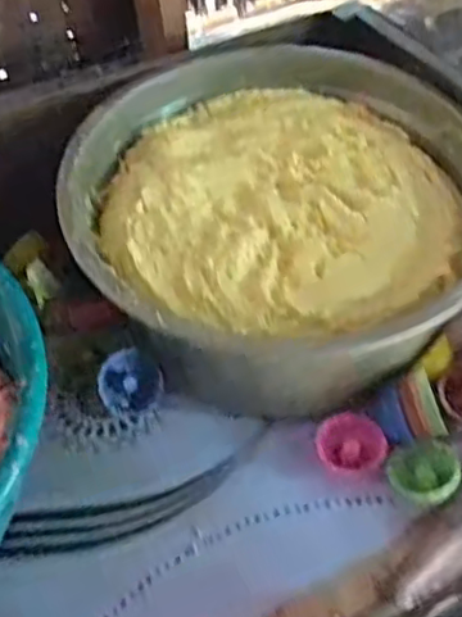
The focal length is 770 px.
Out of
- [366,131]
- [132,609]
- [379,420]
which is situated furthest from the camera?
[366,131]

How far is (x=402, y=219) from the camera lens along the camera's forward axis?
28.16 inches

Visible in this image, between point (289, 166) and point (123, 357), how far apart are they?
252 mm

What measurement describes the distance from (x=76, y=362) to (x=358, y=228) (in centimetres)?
30.9

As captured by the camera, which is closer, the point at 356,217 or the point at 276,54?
the point at 356,217

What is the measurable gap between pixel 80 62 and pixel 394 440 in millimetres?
602

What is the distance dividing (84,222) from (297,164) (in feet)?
0.733

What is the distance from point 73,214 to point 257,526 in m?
0.322

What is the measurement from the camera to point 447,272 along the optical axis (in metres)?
0.686

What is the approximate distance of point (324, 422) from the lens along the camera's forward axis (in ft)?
2.385

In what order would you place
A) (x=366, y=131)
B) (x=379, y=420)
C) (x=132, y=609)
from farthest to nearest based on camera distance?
(x=366, y=131) > (x=379, y=420) > (x=132, y=609)

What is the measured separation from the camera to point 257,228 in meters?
0.712

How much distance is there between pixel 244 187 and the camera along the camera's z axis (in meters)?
0.747

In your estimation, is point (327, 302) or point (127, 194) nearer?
point (327, 302)

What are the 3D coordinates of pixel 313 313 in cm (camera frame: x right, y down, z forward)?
(7.0, 0.5, 64.8)

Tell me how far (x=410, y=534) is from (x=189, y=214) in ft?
1.132

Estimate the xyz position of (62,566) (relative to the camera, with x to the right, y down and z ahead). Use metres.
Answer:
(-0.148, 0.226, 0.668)

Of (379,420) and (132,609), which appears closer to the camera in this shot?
(132,609)

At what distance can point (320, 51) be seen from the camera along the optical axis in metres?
0.866

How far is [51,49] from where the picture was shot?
93.8 cm

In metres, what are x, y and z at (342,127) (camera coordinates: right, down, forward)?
(0.116, -0.189, 0.814)

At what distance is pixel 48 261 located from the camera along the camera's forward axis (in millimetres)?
831

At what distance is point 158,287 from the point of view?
0.674 m
